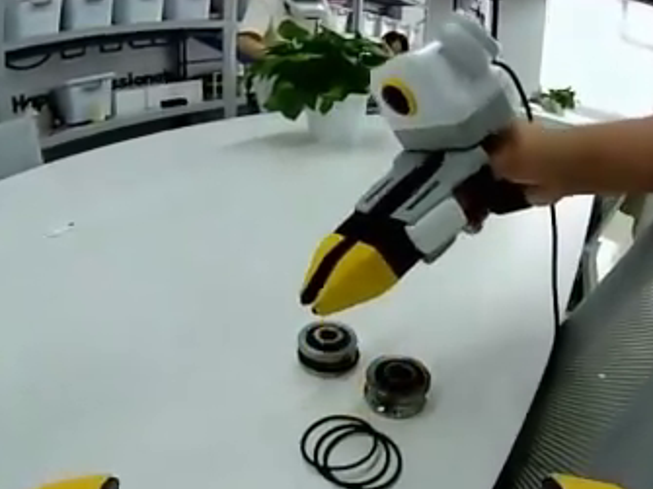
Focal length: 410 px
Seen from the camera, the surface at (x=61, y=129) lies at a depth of 6.4 feet.
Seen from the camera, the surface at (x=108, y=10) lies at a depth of 5.8 feet.
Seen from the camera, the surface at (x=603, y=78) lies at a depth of 14.0 feet.
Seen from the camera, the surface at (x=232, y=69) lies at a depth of 8.4 feet.
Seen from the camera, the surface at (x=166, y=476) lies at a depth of 0.6 feet.
